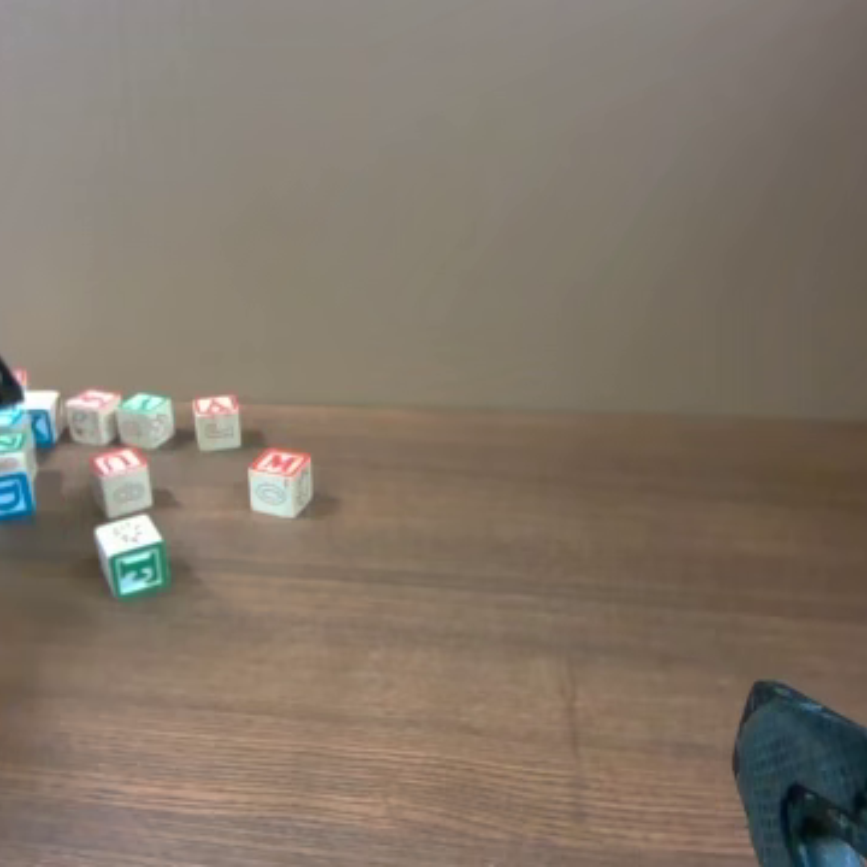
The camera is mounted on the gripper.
**Question:** Hooking the arch-letter cube near (280,470) and towing it rightward across the picture would take it which way, away from the centre or toward the centre?
**Answer:** toward the centre

**Question:** If the gripper moves left in the camera's view, relative to the arch-letter cube near (280,470) is it heading toward it or away from it?
**Answer:** toward it

